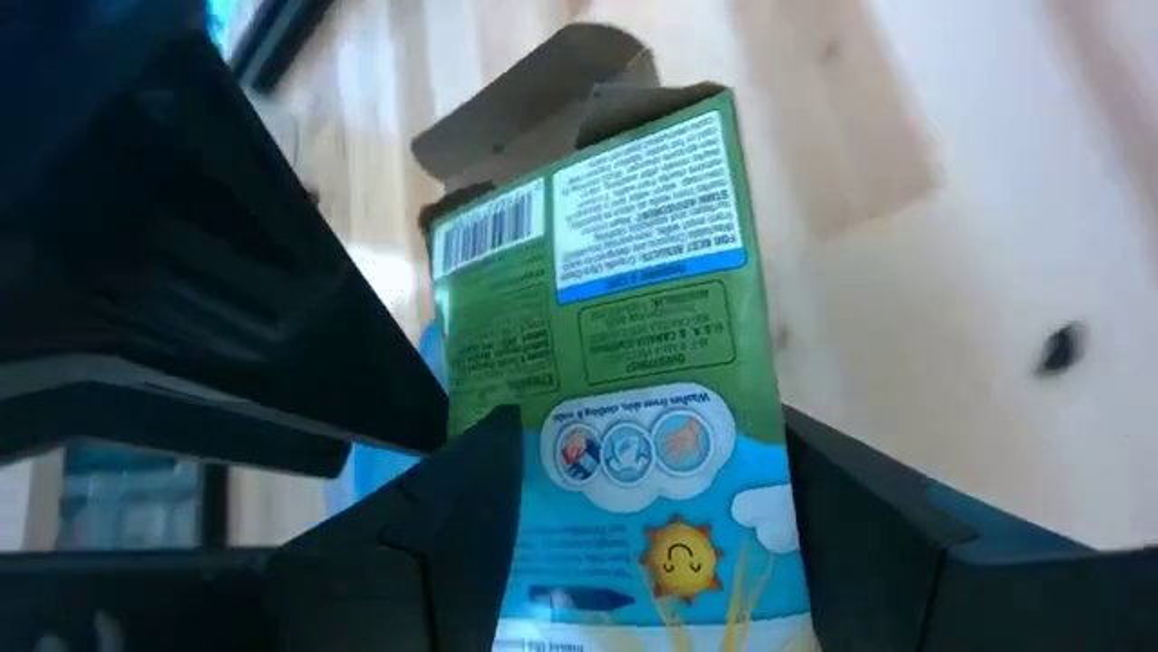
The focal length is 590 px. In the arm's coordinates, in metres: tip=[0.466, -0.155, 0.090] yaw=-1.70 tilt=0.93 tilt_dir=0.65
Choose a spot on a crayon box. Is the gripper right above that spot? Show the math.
Crayon box: at (623, 379)
Going straight down, the gripper lands at: (638, 433)
Error right in the image ≈ 0.010 m (measured parallel to the ground, though from here the point appears left of the landing spot)
Error up in the image ≈ 0.006 m
Image right, in the arm's axes = (cos(yaw), sin(yaw)) = (cos(-1.70), sin(-1.70)) = (-0.129, -0.992)
Image up, in the arm's axes = (-sin(yaw), cos(yaw)) = (0.992, -0.129)
Move = error right × image right + error up × image up = 0.010 × (-0.129, -0.992) + 0.006 × (0.992, -0.129) = (0.005, -0.011) m
Target = tip + move = (0.466, -0.155) + (0.005, -0.011) = (0.471, -0.166) m
Distance to move = √(0.005² + (-0.011)²) = 0.012 m
Lined up (within 0.02 m)? 0.012 < 0.02, so yes
